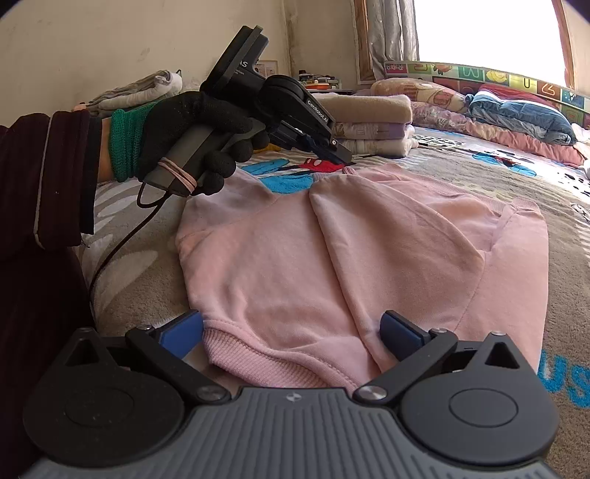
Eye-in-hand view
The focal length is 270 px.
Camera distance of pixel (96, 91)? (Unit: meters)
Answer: 1.153 meters
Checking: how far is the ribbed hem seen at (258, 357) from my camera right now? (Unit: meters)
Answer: 0.128 meters
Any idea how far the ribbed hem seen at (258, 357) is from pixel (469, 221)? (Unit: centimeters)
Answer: 23.0 centimeters
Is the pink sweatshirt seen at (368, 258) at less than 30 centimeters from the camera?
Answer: yep
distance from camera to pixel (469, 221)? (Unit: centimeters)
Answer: 22.9 centimeters
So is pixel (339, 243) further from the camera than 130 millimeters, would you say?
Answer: yep
